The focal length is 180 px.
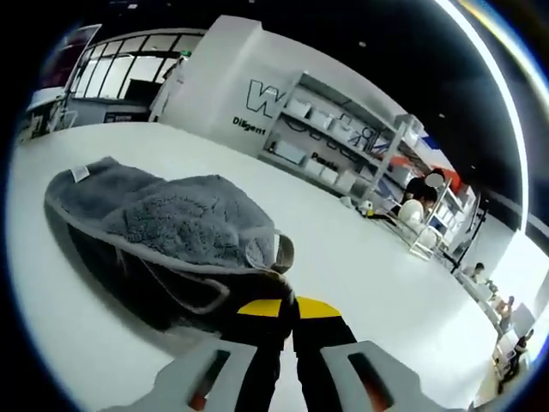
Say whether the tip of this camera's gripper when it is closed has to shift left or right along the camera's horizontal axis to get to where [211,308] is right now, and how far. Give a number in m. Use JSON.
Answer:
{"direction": "left", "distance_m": 0.064}

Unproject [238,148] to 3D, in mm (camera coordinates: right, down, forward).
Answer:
(-686, -965, 2508)

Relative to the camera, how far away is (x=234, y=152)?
878 mm

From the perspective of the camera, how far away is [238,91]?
2.138m

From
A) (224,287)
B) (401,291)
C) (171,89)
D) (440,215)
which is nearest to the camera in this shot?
(224,287)

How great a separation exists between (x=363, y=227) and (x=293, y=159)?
178.3 centimetres

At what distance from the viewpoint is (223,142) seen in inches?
96.14

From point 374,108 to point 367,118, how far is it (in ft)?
1.533

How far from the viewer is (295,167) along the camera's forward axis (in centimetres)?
222.2

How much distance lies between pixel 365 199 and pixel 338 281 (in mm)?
2185

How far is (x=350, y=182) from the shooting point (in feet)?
8.001

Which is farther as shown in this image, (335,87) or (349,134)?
(349,134)

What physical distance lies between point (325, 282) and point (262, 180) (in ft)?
1.477

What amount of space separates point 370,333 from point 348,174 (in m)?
2.442

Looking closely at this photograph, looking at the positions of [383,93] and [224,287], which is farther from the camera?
[383,93]

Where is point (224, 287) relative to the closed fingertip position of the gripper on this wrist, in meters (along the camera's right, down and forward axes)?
(-0.052, -0.006, -0.019)

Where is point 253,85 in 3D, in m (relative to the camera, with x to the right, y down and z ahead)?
(-0.463, -1.871, 2.128)

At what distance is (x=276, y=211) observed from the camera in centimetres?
43.4

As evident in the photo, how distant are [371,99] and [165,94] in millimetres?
3118

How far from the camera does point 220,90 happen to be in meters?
2.032

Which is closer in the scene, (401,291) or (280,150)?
(401,291)

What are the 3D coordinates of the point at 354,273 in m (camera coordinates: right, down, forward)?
(0.140, 0.120, 0.335)

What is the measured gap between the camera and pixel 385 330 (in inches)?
8.14

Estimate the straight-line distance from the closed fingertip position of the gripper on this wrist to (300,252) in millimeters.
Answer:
189

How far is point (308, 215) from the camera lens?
0.522m

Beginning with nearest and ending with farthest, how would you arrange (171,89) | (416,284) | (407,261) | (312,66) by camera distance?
(416,284) → (407,261) → (171,89) → (312,66)

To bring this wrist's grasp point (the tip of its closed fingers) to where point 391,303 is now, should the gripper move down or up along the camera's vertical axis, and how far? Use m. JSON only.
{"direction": "down", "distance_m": 0.121}
